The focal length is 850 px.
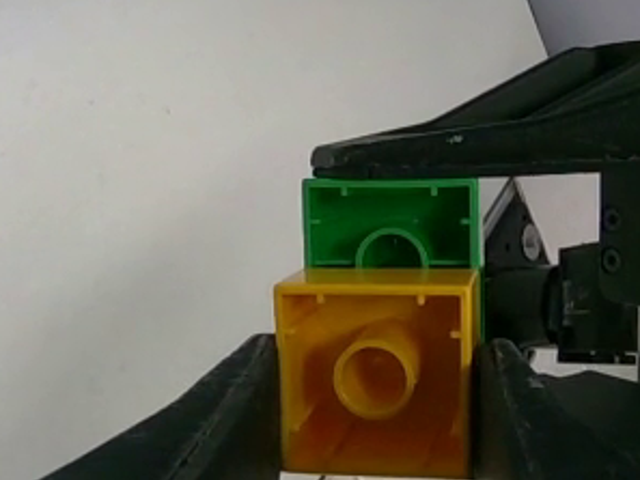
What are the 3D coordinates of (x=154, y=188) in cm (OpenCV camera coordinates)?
(-7.9, -2.5, 41.7)

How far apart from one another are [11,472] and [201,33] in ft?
0.76

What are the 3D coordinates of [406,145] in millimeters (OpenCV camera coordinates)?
(15, -17, 148)

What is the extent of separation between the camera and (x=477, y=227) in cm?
14.5

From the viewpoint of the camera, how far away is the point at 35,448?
0.36 m

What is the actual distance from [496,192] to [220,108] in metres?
0.29

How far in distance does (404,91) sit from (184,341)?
0.826 ft

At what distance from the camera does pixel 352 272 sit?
0.15 meters

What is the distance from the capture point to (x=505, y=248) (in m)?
0.67

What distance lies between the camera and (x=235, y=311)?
45.0cm

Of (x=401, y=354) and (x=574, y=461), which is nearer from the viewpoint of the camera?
(x=574, y=461)

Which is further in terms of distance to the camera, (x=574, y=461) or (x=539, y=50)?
(x=539, y=50)

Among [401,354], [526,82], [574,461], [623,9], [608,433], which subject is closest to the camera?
[574,461]

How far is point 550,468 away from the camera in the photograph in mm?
86

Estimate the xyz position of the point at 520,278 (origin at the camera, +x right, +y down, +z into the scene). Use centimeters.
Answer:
(14.6, 2.8, 60.3)

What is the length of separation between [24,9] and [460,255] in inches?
11.34

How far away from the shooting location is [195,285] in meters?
0.43

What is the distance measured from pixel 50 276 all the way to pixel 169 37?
5.37 inches

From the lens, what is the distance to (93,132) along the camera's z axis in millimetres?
394

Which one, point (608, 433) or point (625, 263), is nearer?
point (608, 433)

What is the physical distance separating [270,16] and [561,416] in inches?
16.35

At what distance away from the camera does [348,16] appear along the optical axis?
54.0cm

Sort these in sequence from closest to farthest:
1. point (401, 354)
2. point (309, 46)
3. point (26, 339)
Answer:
point (401, 354) → point (26, 339) → point (309, 46)
